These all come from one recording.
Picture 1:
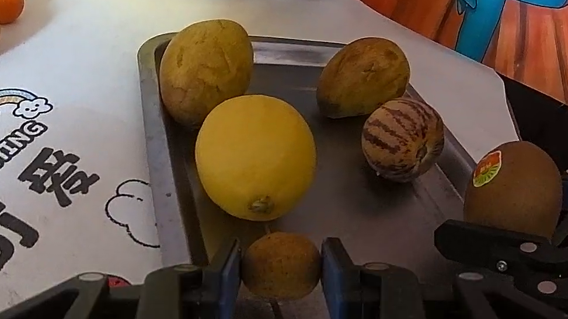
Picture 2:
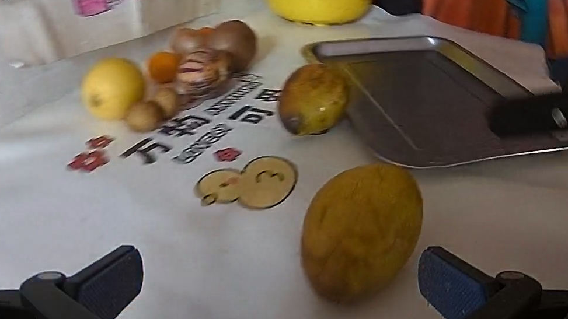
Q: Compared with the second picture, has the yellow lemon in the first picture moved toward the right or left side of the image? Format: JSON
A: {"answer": "right"}
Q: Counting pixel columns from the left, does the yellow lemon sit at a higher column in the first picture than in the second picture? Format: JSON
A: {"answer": "yes"}
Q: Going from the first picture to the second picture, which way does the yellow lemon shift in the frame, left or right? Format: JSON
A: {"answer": "left"}
